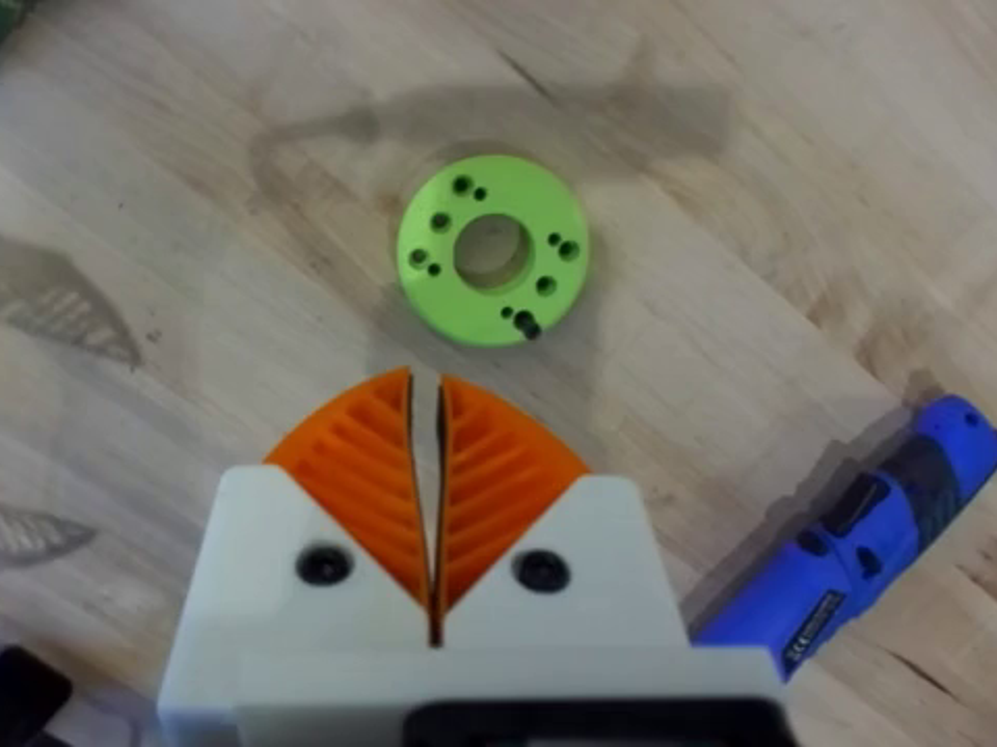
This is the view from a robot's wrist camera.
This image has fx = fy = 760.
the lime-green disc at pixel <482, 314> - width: 3.5 in
